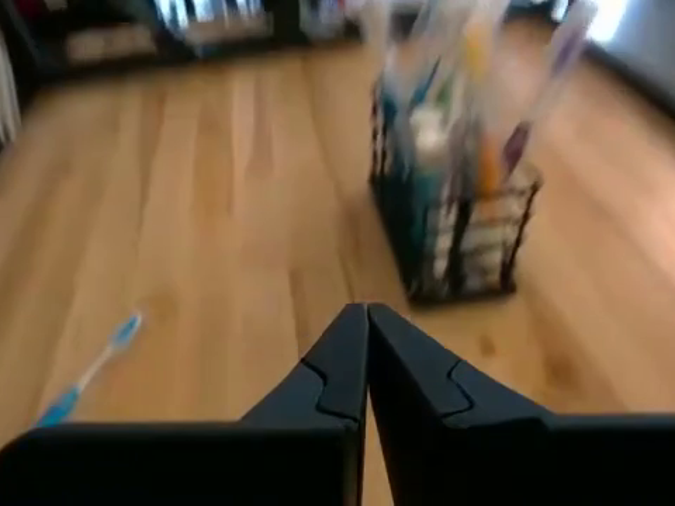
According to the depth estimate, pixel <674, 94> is 18.5 inches from the camera.
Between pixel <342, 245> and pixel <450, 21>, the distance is 7.5 inches.
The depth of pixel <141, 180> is 18.4 inches.
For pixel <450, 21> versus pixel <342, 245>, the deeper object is pixel <342, 245>.
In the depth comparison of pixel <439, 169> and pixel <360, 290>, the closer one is pixel <439, 169>.
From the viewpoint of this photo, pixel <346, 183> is 17.3 inches away.
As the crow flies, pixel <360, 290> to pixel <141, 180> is 10.6 inches.
